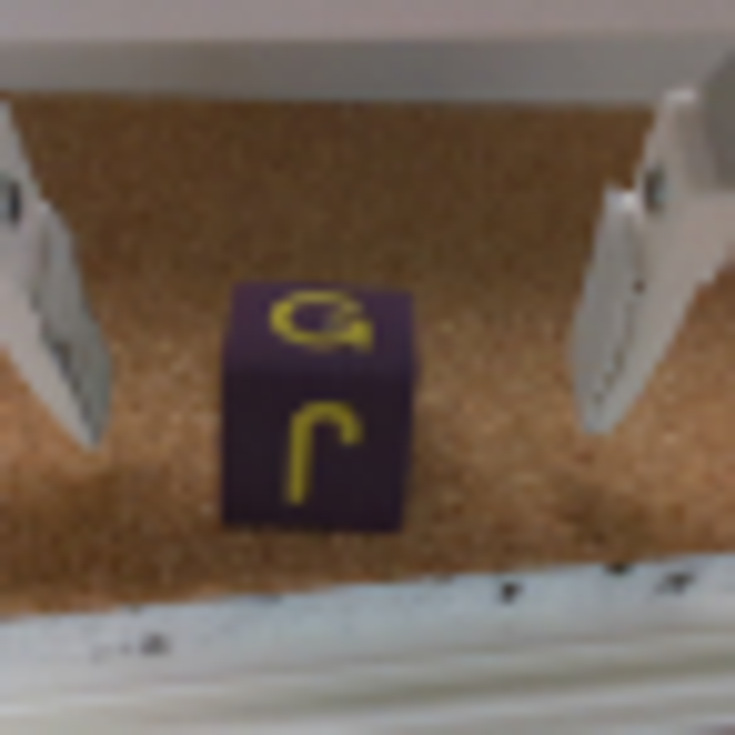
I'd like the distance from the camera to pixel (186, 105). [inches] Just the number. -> 16.2
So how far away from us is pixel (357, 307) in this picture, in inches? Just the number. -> 7.4
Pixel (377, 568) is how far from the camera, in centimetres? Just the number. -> 18.3
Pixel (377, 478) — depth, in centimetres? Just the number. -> 18.2
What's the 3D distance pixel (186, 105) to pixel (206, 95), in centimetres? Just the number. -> 1.7
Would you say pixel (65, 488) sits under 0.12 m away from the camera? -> no
